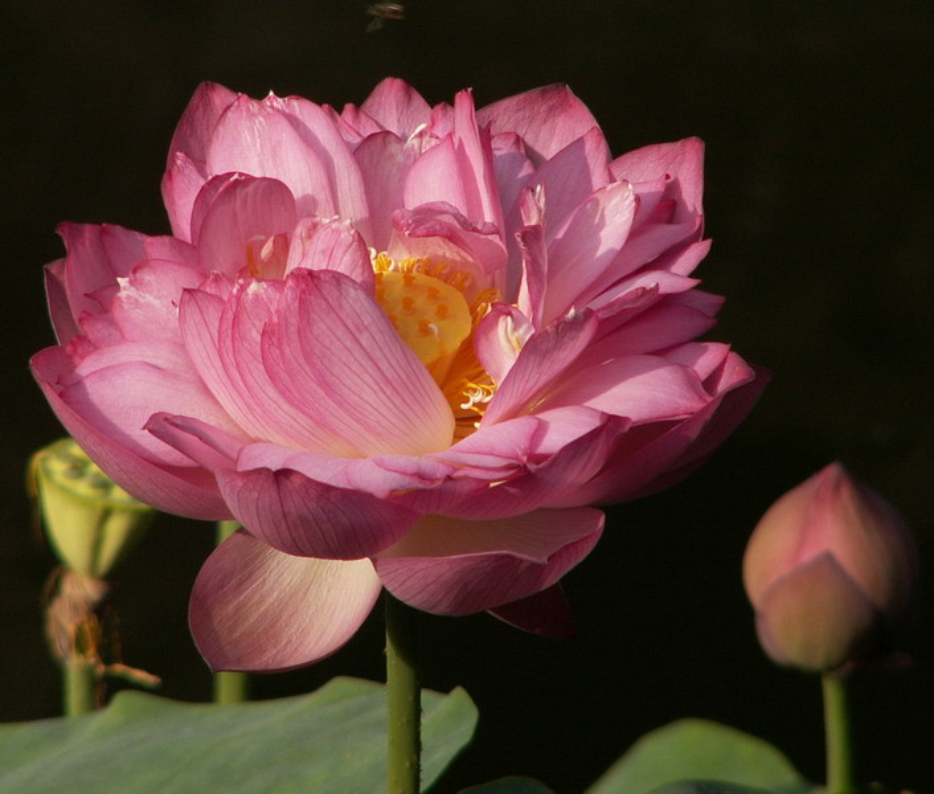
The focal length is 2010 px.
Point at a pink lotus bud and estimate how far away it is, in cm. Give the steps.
Location: (830, 572)
Edges: (814, 670), (843, 469)
Size in the image = sqrt((843 - 814)**2 + (670 - 469)**2) = 203 px
Real size ~ 5.8 cm
Distance from the camera = focal length * real size / size in the image = 2010 * 5.8 / 203 = 57.4 cm
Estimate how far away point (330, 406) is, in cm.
54.5
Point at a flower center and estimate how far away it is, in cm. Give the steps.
Location: (439, 328)
Edges: (404, 260), (482, 416)
Size in the image = sqrt((482 - 404)**2 + (416 - 260)**2) = 174 px
Real size ~ 5.4 cm
Distance from the camera = focal length * real size / size in the image = 2010 * 5.4 / 174 = 62.4 cm
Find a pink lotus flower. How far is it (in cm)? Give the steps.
Location: (392, 355)
Edges: (58, 413), (720, 302)
Size in the image = sqrt((720 - 58)**2 + (413 - 302)**2) = 671 px
Real size ~ 18.9 cm
Distance from the camera = focal length * real size / size in the image = 2010 * 18.9 / 671 = 56.6 cm
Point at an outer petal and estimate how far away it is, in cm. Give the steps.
Location: (486, 559)
Edges: (382, 580), (599, 535)
Size in the image = sqrt((599 - 382)**2 + (580 - 535)**2) = 222 px
Real size ~ 5.8 cm
Distance from the camera = focal length * real size / size in the image = 2010 * 5.8 / 222 = 52.5 cm
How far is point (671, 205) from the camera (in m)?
0.613
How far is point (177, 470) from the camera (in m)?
0.550
